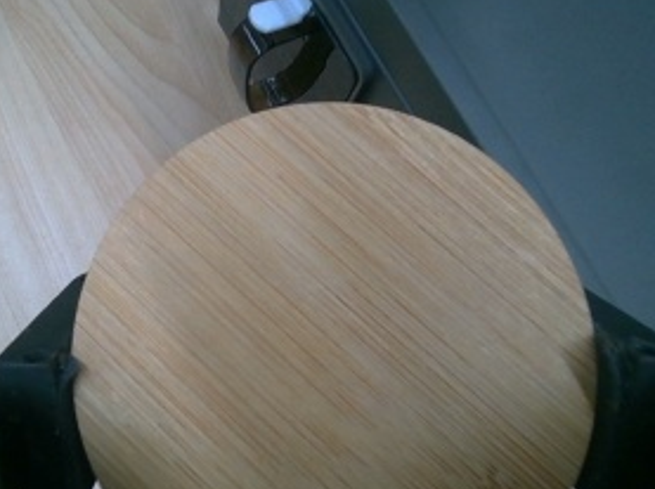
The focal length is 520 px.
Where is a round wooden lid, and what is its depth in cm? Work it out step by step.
Location: (334, 388)
Opposite edges: (79, 320), (587, 320)
Span in pixels = 587 - 79 = 508 px
Physical span ≈ 7.1 cm
Depth = focal length × physical span / span in pixels = 520 × 7.1 / 508 = 7.3 cm
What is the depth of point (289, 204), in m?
0.07
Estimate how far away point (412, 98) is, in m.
0.17
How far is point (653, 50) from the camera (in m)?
0.19
